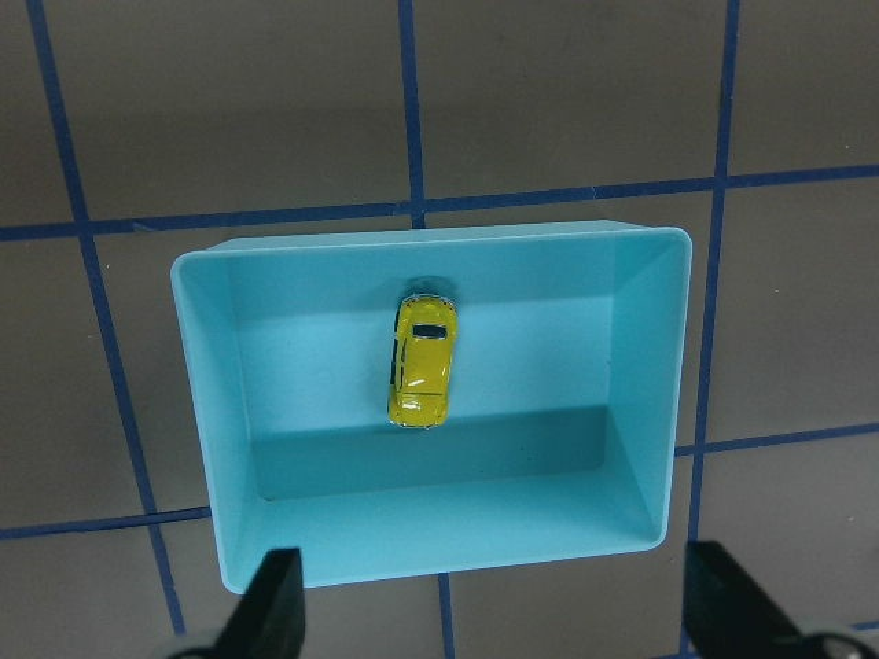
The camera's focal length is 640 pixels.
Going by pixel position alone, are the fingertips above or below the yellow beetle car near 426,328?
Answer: below
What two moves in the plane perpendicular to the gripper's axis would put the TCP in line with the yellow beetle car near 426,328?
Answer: left by 25 mm, up by 30 mm
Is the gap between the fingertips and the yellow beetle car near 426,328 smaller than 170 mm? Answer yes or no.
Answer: no
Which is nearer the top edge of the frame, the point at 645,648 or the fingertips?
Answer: the fingertips
